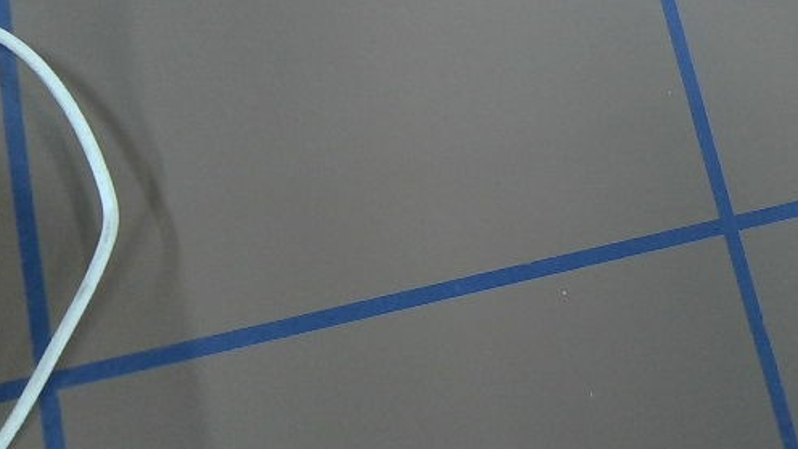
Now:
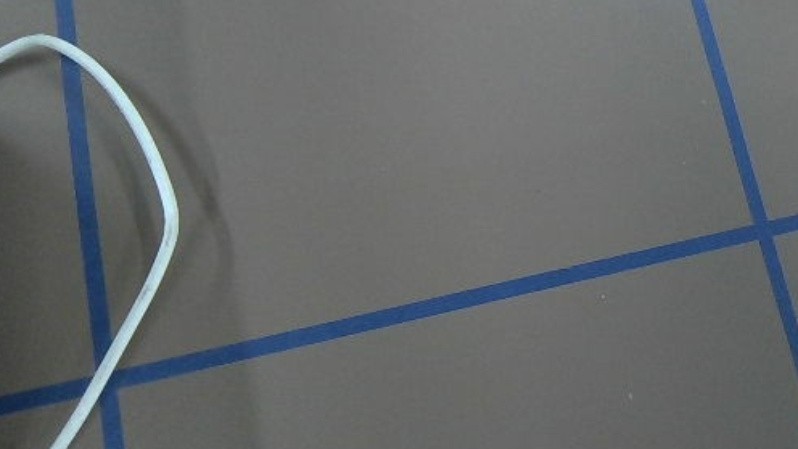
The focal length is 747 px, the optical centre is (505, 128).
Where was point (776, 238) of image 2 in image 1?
[742, 233]
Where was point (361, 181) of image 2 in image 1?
[313, 174]
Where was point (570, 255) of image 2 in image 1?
[530, 250]
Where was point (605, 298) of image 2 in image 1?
[566, 294]
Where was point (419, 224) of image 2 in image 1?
[373, 219]
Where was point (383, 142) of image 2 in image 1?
[337, 134]
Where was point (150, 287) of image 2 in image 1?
[89, 284]
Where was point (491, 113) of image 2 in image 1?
[449, 104]
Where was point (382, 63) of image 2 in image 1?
[336, 51]
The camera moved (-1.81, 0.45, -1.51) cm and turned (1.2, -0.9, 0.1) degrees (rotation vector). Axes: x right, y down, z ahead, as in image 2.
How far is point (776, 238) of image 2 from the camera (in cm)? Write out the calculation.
Same point in image 1: (742, 233)
Lens distortion: small
Corrected for the turn = (742, 233) rotated by (-1.2, 0.9, -0.1) degrees = (756, 249)
Parallax in x = 756 - 776 = -20 px
Pixels from centre = 756 - 505 = 251 px
Depth = (focal length · move right - pixels from centre · move ahead) / parallax = (747 · (-1.81) - 251 · (-1.51)) / (-20) = (-1352.07 - (-379.01)) / (-20) = -973.06 / (-20) = 48.7 cm
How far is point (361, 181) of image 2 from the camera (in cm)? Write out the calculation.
Same point in image 1: (313, 174)
Lens distortion: small
Corrected for the turn = (313, 174) rotated by (-1.2, 0.9, -0.1) degrees = (325, 190)
Parallax in x = 325 - 361 = -36 px
Pixels from centre = 325 - 505 = -180 px
Depth = (focal length · move right - pixels from centre · move ahead) / parallax = (747 · (-1.81) - (-180) · (-1.51)) / (-36) = (-1352.07 - 271.8) / (-36) = -1623.87 / (-36) = 45.1 cm
